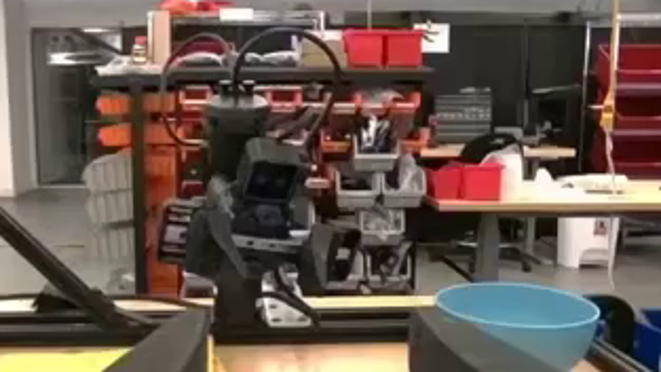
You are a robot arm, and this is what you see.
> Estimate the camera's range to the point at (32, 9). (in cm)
537.3
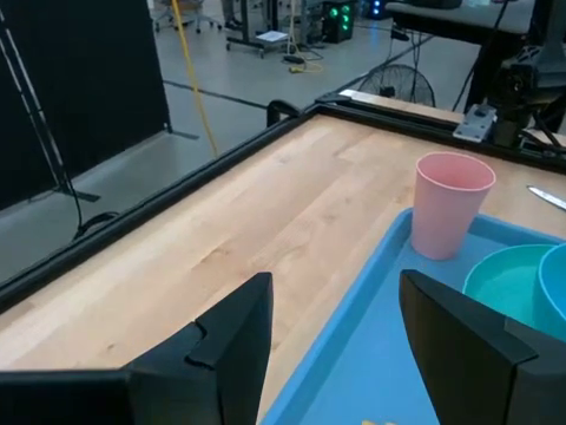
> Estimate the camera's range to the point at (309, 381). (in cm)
31.4
